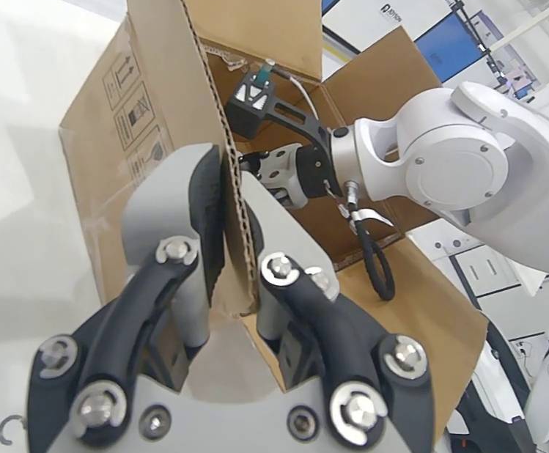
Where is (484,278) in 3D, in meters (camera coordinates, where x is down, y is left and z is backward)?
(0.379, -1.540, -2.822)

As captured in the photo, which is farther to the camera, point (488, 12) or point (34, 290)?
point (488, 12)

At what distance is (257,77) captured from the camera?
0.303m

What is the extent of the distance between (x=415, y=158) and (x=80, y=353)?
0.272 metres

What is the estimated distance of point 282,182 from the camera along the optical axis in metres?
0.351

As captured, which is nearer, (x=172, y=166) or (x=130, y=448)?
(x=130, y=448)

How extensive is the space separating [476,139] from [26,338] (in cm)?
36.7

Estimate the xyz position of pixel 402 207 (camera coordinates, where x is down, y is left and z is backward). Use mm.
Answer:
(-21, -137, -400)

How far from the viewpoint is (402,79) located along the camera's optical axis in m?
0.385

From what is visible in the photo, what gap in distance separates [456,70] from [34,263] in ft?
15.785

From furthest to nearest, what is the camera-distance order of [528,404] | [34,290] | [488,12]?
[488,12], [528,404], [34,290]

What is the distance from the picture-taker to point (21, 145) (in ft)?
0.982

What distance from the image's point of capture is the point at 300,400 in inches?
2.65

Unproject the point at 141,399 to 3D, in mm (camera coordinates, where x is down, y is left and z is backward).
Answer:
(31, 24, -64)

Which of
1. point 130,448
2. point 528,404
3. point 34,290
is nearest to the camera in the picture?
point 130,448

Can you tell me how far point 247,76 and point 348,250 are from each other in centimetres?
23.0

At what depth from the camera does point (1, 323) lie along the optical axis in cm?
24.6

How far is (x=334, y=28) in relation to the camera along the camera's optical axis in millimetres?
3160

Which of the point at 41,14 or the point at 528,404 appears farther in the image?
the point at 528,404

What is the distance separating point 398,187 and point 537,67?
21.625 feet

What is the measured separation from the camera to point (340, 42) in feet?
10.954

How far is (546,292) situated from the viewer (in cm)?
257.9

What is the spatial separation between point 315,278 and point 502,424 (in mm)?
2049
